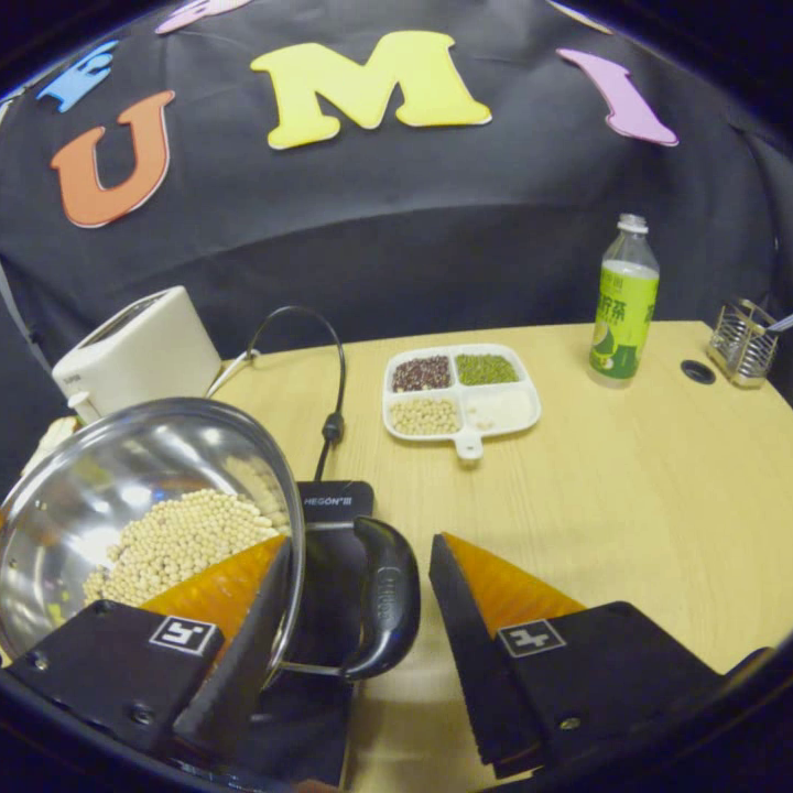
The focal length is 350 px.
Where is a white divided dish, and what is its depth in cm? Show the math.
Location: (499, 405)
Opposite edges: (382, 402), (539, 402)
Size in the image = 539 - 382 = 157 px
True size ≈ 16.4 cm
Distance from the camera = focal length × true size / size in the image = 350 × 16.4 / 157 = 36.6 cm
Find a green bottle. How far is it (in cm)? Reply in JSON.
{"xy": [627, 265], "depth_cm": 24.4}
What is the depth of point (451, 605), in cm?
10.4
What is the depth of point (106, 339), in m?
0.302
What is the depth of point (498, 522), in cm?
24.7
